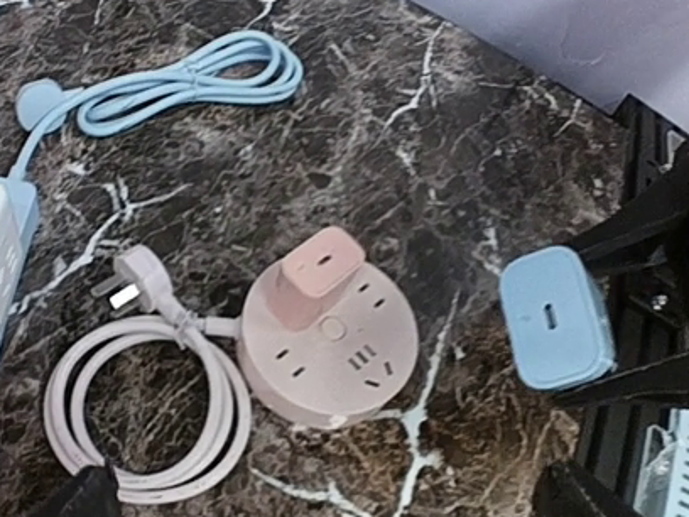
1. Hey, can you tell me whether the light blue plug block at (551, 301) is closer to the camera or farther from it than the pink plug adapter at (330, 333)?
Closer.
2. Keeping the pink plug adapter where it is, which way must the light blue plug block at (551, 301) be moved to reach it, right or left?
Left.
